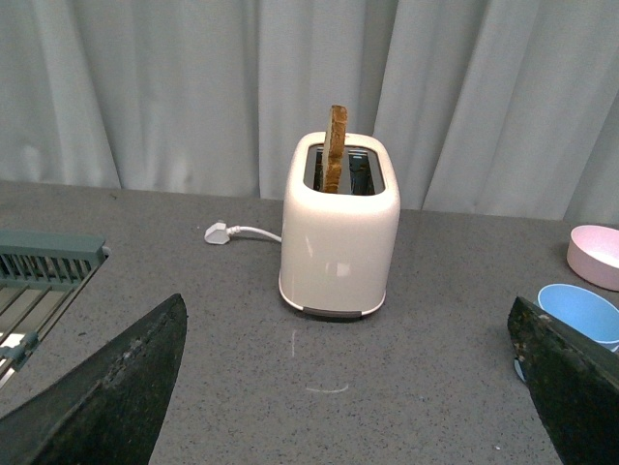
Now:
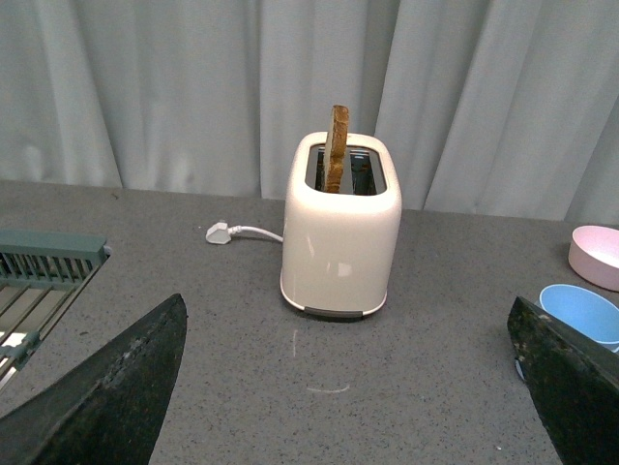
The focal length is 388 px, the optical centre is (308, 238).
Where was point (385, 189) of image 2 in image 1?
[383, 189]
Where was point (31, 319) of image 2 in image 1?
[29, 319]
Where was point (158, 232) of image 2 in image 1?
[156, 232]
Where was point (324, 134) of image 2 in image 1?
[322, 134]
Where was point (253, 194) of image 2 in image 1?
[252, 194]
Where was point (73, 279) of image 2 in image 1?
[72, 280]
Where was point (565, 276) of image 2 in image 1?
[563, 276]
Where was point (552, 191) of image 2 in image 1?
[551, 190]
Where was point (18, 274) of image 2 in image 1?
[17, 275]
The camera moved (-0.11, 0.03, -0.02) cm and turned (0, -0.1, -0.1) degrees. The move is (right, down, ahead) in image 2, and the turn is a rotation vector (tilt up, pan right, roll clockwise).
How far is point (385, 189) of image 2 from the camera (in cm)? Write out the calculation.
Same point in image 1: (383, 189)
Lens distortion: small
Without the rotation = (383, 189) rotated by (0, 0.1, 0.1) degrees = (384, 189)
Parallax in x = 384 − 385 = -1 px, too small to triangulate
Estimated depth ≈ 42.1 cm
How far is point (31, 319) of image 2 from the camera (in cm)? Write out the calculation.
Same point in image 1: (29, 319)
Lens distortion: small
Without the rotation = (29, 319) rotated by (0, 0.1, 0.1) degrees = (30, 318)
Parallax in x = 30 − 31 = -1 px, too small to triangulate
Estimated depth ≈ 53.2 cm
